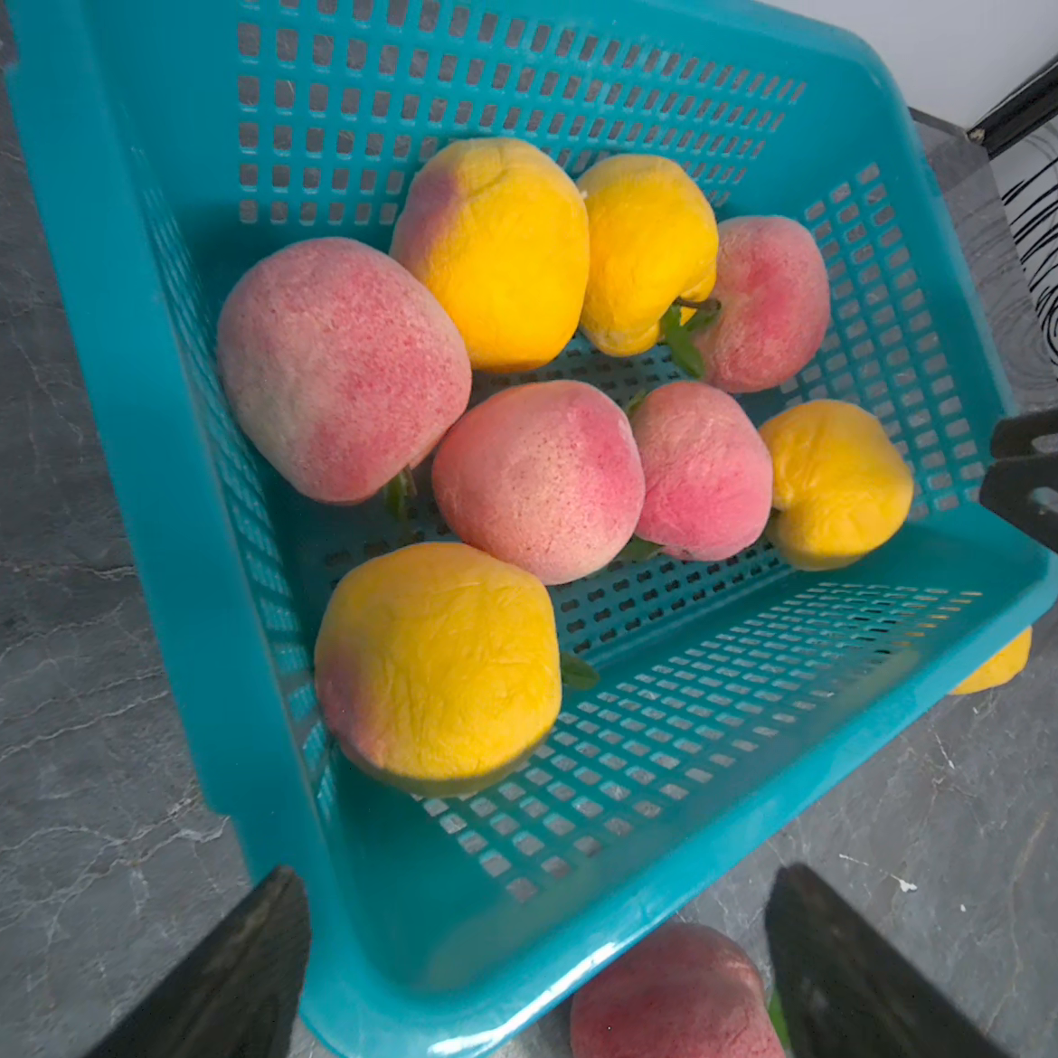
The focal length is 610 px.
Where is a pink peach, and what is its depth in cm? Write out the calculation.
Location: (339, 344)
Edge pixels: (246, 433), (429, 293)
Size in the image = √((429 - 246)² + (433 - 293)²) = 230 px
Real size ≈ 6.5 cm
Distance = focal length · real size / size in the image = 610 · 6.5 / 230 = 17.2 cm
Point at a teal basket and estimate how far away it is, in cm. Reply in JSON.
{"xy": [225, 129], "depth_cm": 18.7}
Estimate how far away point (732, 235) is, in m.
0.29
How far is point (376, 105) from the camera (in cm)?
20.4
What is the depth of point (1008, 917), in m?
0.38
